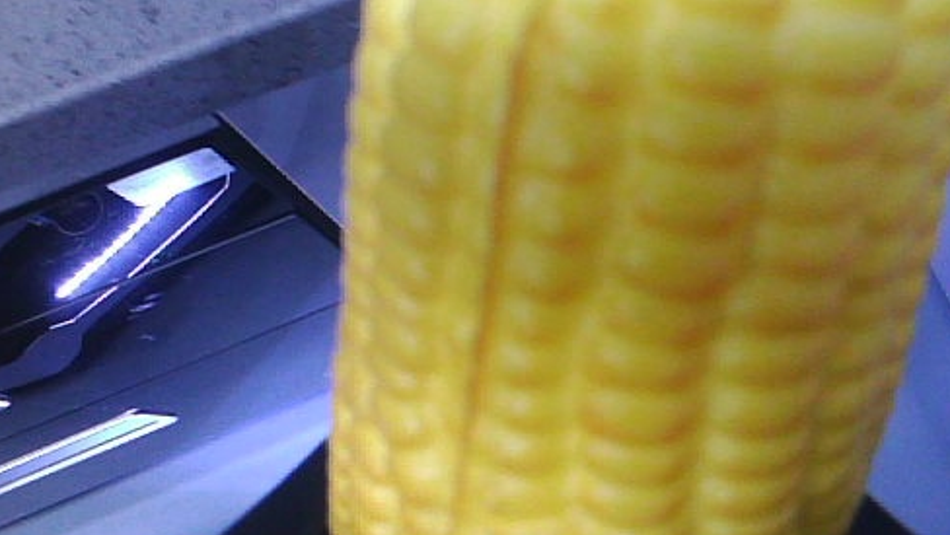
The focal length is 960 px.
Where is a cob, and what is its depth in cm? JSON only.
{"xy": [670, 43], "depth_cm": 6.3}
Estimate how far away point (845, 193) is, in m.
0.068
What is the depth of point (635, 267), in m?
0.068
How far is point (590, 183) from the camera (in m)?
0.066
